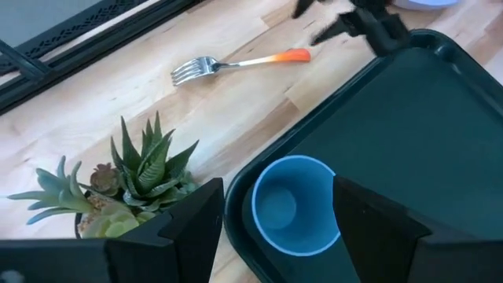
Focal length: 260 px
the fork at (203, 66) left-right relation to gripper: Left.
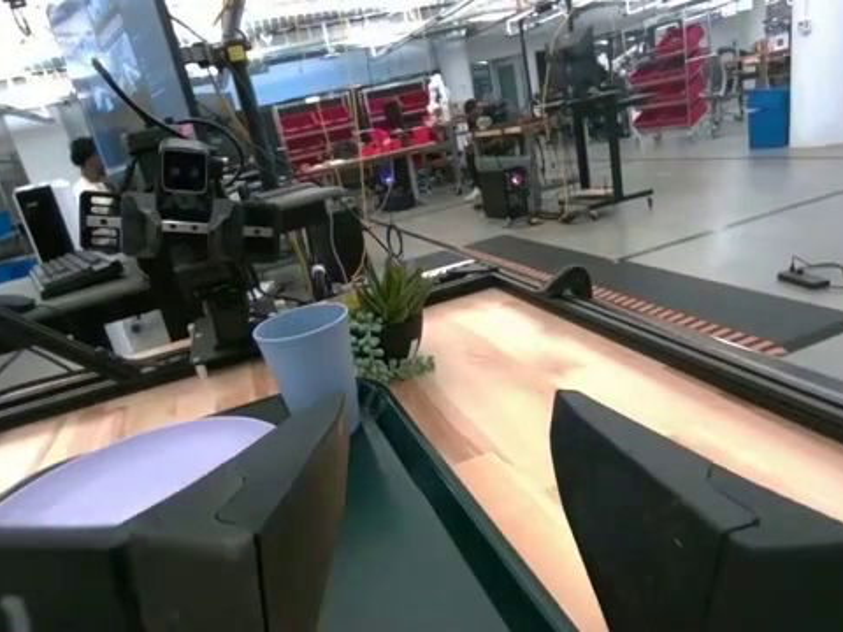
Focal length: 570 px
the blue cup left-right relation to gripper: Left.
